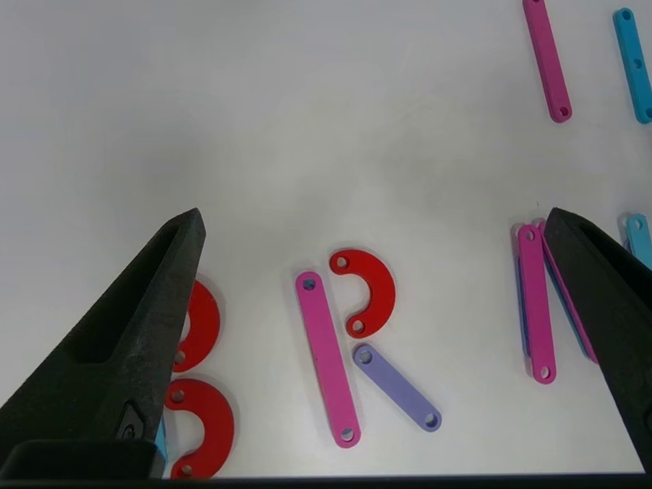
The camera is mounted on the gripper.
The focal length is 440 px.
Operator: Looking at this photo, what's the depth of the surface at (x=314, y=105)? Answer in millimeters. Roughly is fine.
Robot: 359 mm
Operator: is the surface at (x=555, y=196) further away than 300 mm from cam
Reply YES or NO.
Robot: YES
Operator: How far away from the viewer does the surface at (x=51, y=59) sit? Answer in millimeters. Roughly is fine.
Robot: 335 mm
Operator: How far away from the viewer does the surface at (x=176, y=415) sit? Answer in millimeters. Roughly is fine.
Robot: 312 mm
